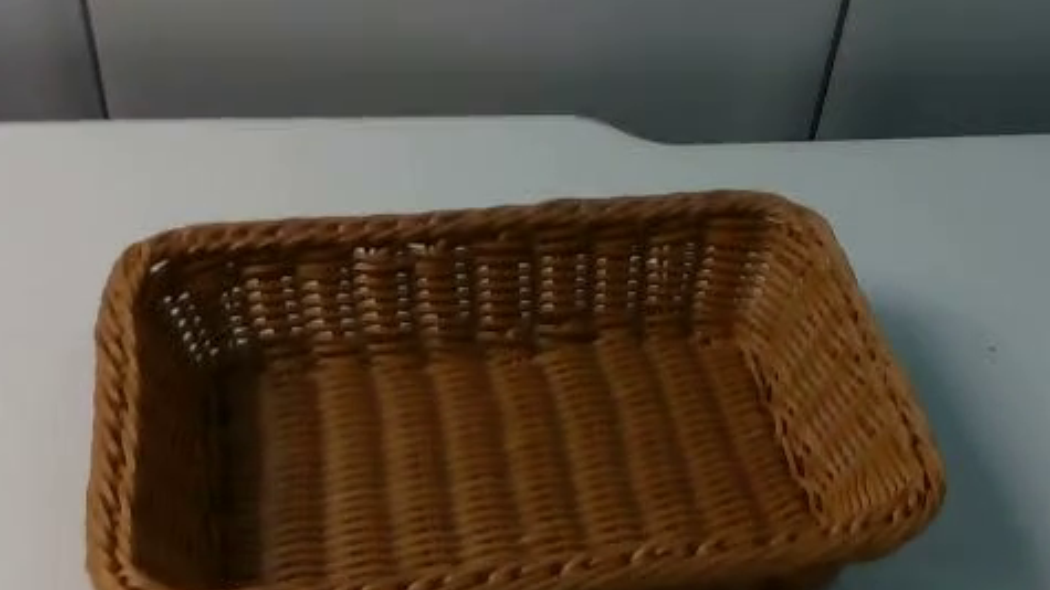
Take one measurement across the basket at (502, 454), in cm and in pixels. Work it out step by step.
True size ≈ 29.7 cm
Edge pixels: (93, 456), (915, 401)
Size in pixels = √((915 − 93)² + (456 − 401)²) = 824 px
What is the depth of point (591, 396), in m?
0.588
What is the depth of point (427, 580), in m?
0.445
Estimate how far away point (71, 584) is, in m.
0.506
